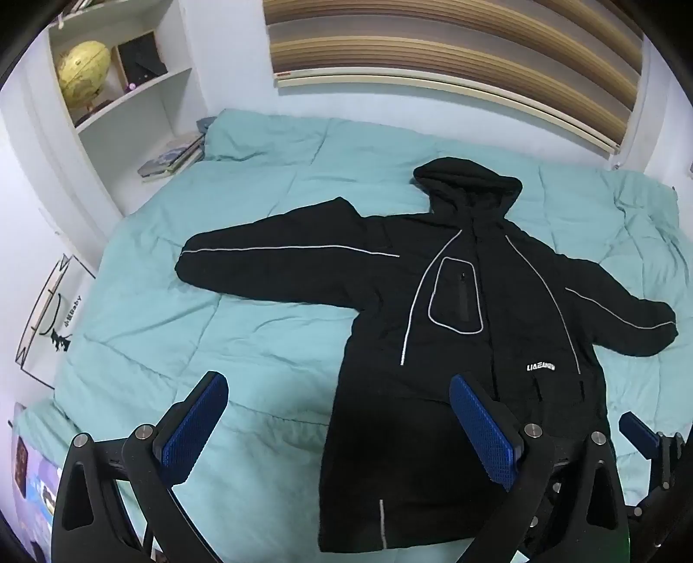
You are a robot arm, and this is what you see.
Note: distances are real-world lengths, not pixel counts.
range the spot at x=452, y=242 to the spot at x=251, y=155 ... 64.5 cm
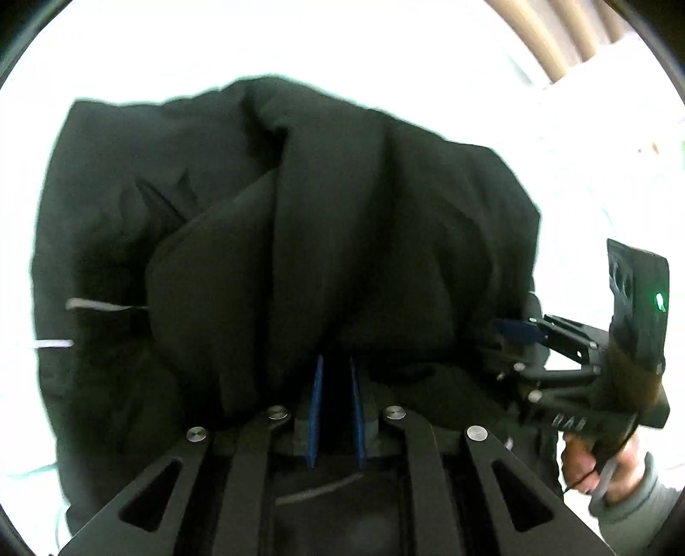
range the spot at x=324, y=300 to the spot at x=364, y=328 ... 2.4 cm
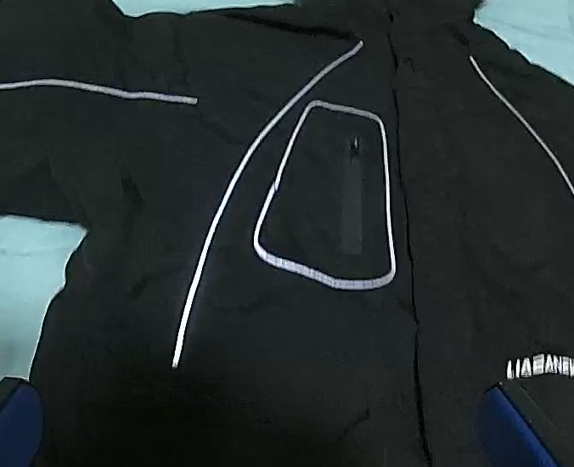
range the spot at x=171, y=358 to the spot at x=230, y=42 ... 29.1 cm
